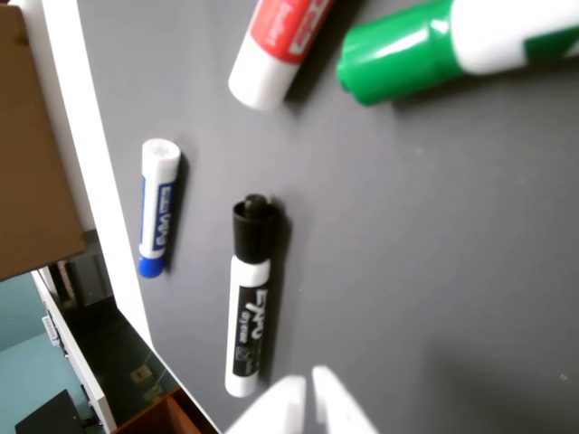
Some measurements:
**Question:** Could you estimate how far the blue marker at pixel (158, 208) is from the camera?
(A) 33 millimetres
(B) 193 millimetres
(C) 107 millimetres
(D) 59 millimetres
**Answer:** (B) 193 millimetres

**Question:** I'm curious how wide the black marker at pixel (251, 299) is. No need to be exact.
**Answer:** 17 millimetres.

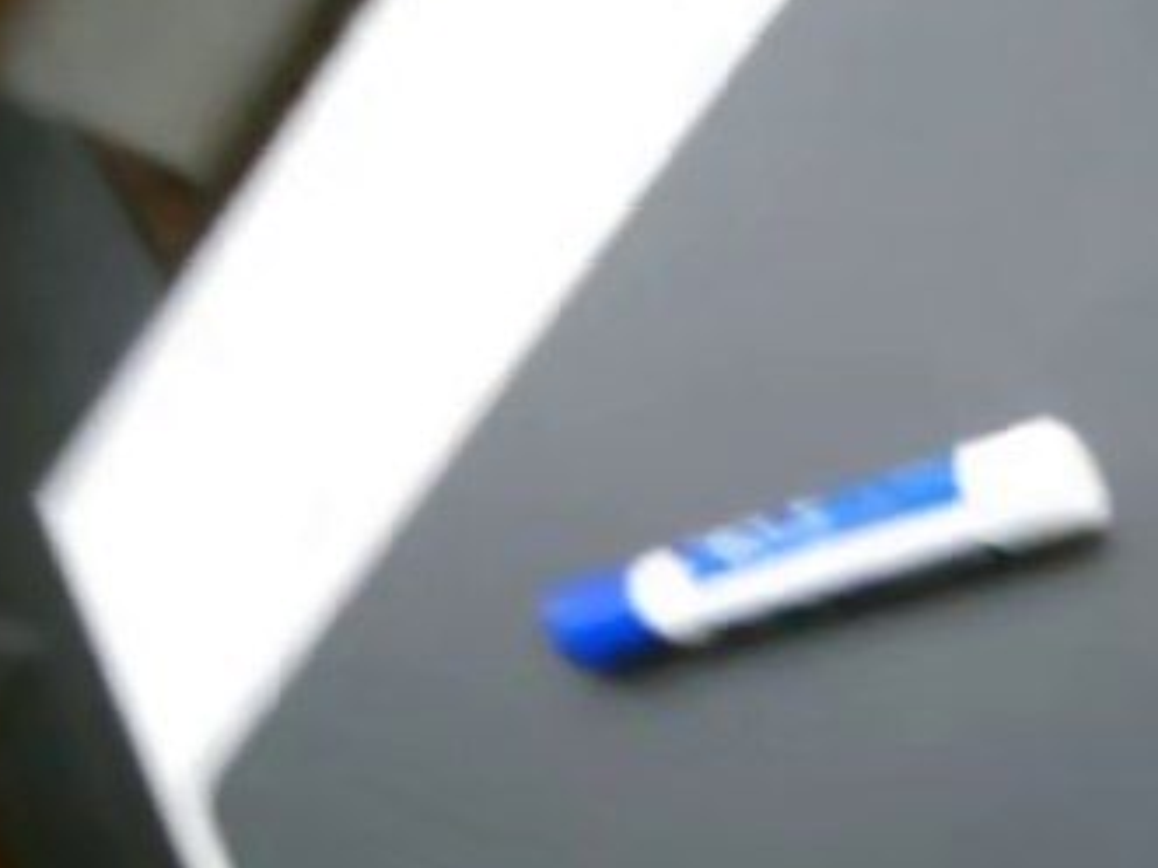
**Question:** Could you estimate how far the blue marker is from the camera?
(A) 238 millimetres
(B) 396 millimetres
**Answer:** (A) 238 millimetres

**Question:** I'm curious how wide the blue marker is.
(A) 21 millimetres
(B) 31 millimetres
**Answer:** (A) 21 millimetres

